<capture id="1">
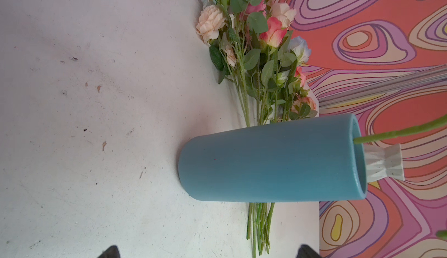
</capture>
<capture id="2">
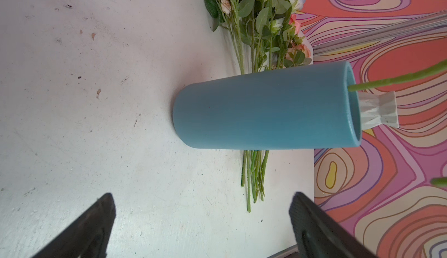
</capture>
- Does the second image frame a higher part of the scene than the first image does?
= no
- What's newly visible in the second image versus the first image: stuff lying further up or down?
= down
